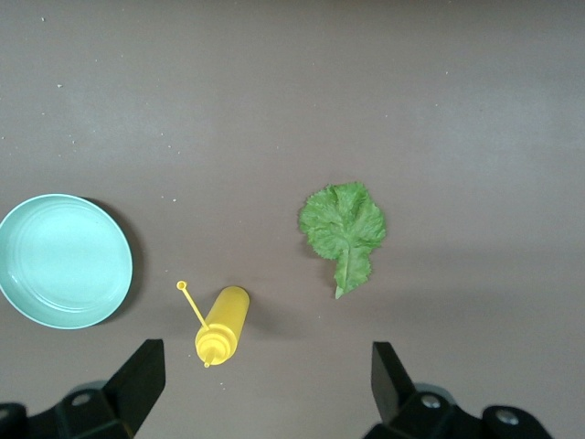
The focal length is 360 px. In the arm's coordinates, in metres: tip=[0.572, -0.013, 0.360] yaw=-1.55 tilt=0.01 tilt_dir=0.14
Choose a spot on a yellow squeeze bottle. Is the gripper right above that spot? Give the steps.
Yellow squeeze bottle: pixel (218, 336)
Where the gripper would land: (285, 236)
Offset right in the picture ~ -0.074 m
Offset up in the picture ~ -0.087 m
Picture right, in the arm's axes = (cos(yaw), sin(yaw)) = (cos(-1.55), sin(-1.55)) = (0.021, -1.000)
Picture up, in the arm's axes = (-sin(yaw), cos(yaw)) = (1.000, 0.021)
Move = offset right * picture right + offset up * picture up = -0.074 * (0.021, -1.000) + (-0.087) * (1.000, 0.021) = (-0.089, 0.072) m
New position = tip + move = (0.572, -0.013) + (-0.089, 0.072) = (0.483, 0.059) m
Length of the move = sqrt((-0.089)**2 + 0.072**2) = 0.114 m
Lined up (within 0.02 m)? 0.114 >= 0.02, so no
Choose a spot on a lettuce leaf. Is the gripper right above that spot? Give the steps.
Lettuce leaf: pixel (342, 223)
Where the gripper would land: (285, 236)
Offset right in the picture ~ 0.081 m
Offset up in the picture ~ 0.019 m
Picture right, in the arm's axes = (cos(yaw), sin(yaw)) = (cos(-1.55), sin(-1.55)) = (0.021, -1.000)
Picture up, in the arm's axes = (-sin(yaw), cos(yaw)) = (1.000, 0.021)
Move = offset right * picture right + offset up * picture up = 0.081 * (0.021, -1.000) + 0.019 * (1.000, 0.021) = (0.021, -0.081) m
New position = tip + move = (0.572, -0.013) + (0.021, -0.081) = (0.593, -0.094) m
Length of the move = sqrt(0.021**2 + (-0.081)**2) = 0.084 m
Lined up (within 0.02 m)? 0.084 >= 0.02, so no
